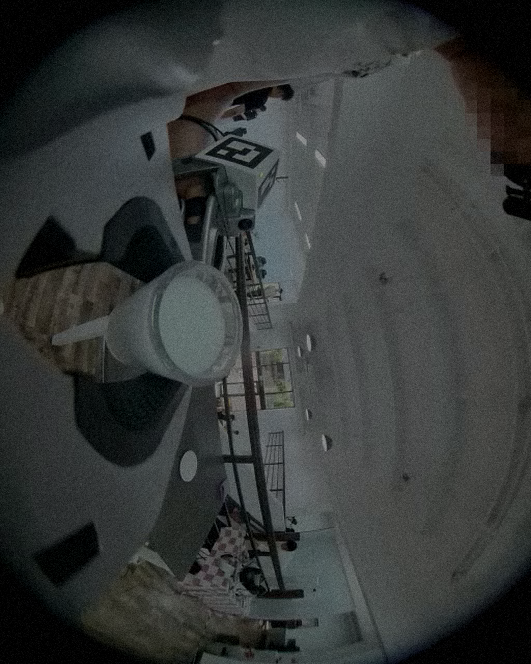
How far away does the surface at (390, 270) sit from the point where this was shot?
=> About 2.61 meters.
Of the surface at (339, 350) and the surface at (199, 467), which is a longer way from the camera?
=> The surface at (339, 350).
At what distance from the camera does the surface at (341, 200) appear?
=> That's 1.92 meters.
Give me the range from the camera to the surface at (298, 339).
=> 8.02 meters.
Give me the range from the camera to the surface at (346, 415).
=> Depth: 5.00 meters.
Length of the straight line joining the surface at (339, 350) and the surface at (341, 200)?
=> Straight line: 4.81 meters.
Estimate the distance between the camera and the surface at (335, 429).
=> Looks like 5.53 meters.
